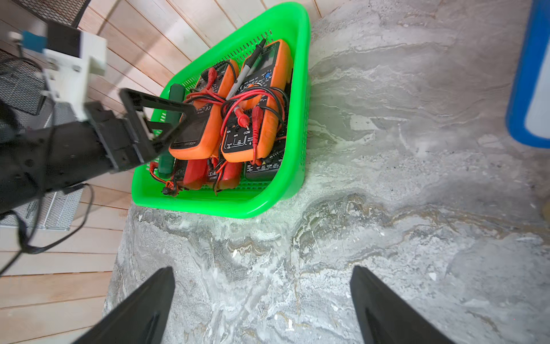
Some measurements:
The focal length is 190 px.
Query: Must the end effector translate rightward to align with the basket near (208, 206)? Answer yes or no.
Result: No.
Query: How much approach distance remains between the fingertips and the basket near (208, 206)? Tell me briefly.
Result: Approx. 120 mm.
